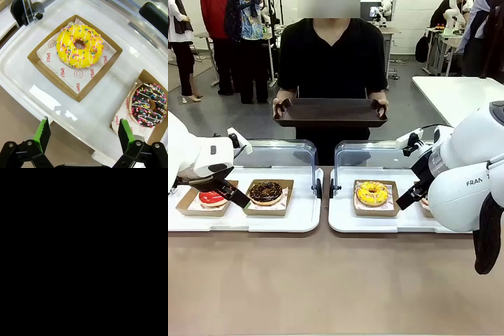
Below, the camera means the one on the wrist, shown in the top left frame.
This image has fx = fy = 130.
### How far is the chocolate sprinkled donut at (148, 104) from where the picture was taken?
About 229 mm

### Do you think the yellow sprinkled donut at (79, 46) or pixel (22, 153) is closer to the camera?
Pixel (22, 153)

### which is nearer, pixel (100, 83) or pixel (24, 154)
Pixel (24, 154)

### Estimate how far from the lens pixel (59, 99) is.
About 239 mm

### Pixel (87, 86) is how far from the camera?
About 248 mm

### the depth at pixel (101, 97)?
About 252 mm

